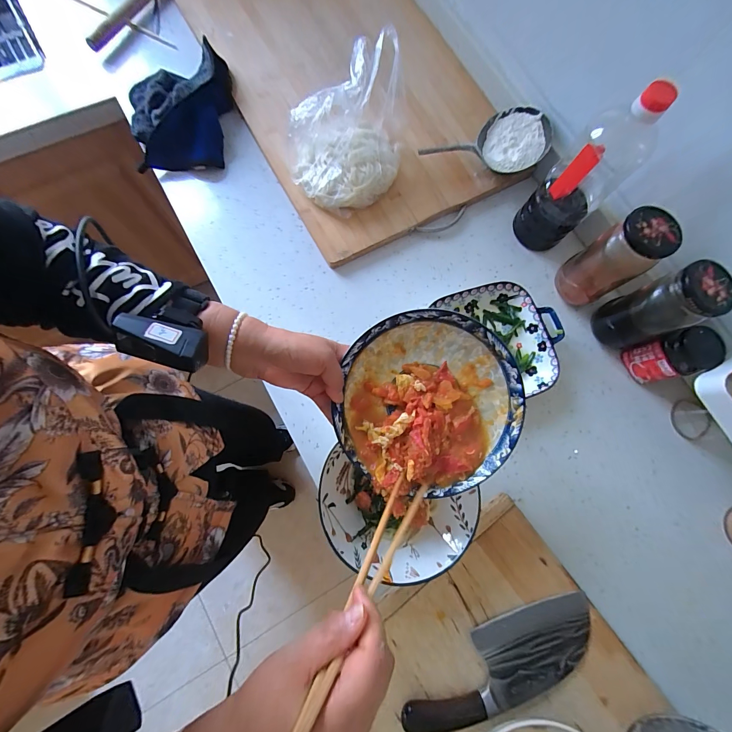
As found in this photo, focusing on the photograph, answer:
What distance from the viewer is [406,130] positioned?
0.557m

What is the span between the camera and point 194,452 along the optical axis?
0.376 metres

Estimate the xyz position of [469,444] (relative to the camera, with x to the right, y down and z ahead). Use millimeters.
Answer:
(115, 87, 369)

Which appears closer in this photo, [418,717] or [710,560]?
[418,717]

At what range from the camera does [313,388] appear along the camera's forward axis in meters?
0.377

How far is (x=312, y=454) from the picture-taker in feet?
1.590

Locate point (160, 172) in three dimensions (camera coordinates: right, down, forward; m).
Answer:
(-0.349, -0.328, 0.564)

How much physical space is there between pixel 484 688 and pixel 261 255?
674 mm

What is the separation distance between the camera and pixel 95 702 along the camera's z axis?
0.214 m

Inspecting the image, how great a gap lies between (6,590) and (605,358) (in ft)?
2.307

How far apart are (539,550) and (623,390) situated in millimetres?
290

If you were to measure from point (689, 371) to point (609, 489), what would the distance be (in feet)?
0.667

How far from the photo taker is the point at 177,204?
563mm

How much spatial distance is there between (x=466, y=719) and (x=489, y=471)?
12.13 inches

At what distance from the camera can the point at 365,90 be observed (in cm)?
48.8

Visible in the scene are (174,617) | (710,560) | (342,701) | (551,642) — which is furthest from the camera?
(710,560)

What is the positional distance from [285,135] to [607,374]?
65.8 centimetres

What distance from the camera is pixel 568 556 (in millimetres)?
480

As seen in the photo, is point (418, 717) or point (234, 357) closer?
point (234, 357)

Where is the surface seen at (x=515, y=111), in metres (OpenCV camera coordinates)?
(0.256, -0.434, 0.567)

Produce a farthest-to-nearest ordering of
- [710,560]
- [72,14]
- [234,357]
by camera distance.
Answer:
[72,14], [710,560], [234,357]

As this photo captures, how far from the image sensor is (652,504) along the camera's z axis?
0.507m

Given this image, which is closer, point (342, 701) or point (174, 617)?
point (342, 701)
